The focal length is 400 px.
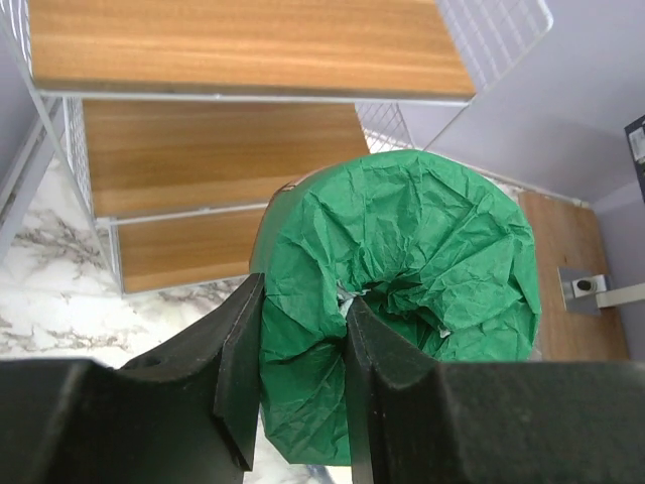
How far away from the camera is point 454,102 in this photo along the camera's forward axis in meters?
0.31

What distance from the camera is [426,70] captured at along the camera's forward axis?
0.973 feet

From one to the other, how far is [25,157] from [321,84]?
545 millimetres

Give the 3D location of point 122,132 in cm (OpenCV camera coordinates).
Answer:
(-19.3, -10.9, 37.3)

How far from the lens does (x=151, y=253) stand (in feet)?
1.88

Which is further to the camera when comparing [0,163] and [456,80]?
[0,163]

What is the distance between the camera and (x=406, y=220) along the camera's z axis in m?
0.13

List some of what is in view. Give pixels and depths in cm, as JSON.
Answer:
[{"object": "shelf", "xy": [252, 45], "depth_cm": 24.7}, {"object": "green roll", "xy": [423, 252], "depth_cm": 12.8}]

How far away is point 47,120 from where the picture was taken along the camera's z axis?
0.22 metres

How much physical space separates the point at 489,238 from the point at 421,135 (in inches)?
29.07

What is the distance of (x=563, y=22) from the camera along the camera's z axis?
1.872ft

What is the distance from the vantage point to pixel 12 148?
1.875 ft

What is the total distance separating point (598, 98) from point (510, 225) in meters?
0.74

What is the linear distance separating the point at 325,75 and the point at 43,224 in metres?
0.50

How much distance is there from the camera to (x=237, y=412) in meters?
0.10

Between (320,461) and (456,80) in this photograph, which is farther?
(456,80)

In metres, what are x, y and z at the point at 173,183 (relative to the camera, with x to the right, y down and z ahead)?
(-0.143, -0.060, 0.372)
